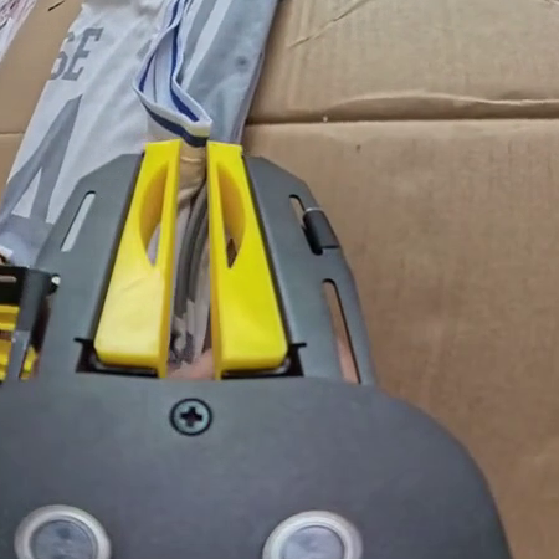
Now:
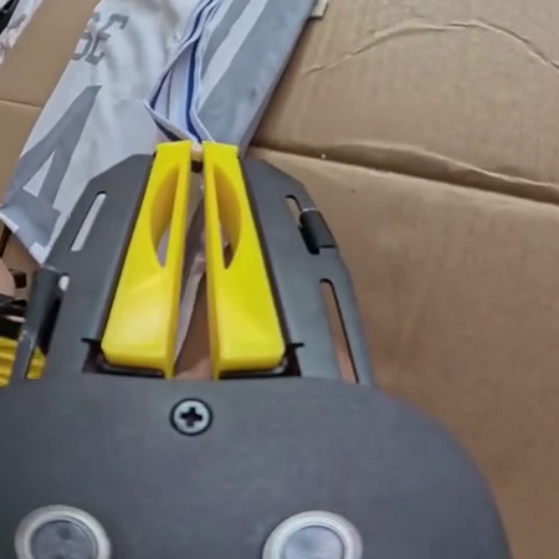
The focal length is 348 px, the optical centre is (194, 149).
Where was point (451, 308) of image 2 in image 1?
[489, 241]
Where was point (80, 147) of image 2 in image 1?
[66, 160]
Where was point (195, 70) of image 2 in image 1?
[178, 52]
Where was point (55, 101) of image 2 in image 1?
[37, 122]
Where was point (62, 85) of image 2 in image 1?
[42, 105]
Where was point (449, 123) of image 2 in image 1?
[443, 64]
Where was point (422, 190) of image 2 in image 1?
[432, 130]
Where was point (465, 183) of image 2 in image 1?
[472, 115]
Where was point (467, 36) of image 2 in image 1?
out of view
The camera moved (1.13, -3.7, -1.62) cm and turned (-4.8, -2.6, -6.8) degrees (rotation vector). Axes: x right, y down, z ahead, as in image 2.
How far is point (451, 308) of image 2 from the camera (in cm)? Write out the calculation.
Match in image 1: (489, 241)
Lens distortion: too large to triangulate
Depth ≈ 16.4 cm
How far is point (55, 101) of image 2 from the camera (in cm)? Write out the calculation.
Match in image 1: (37, 122)
Lens distortion: too large to triangulate
Depth ≈ 57.6 cm
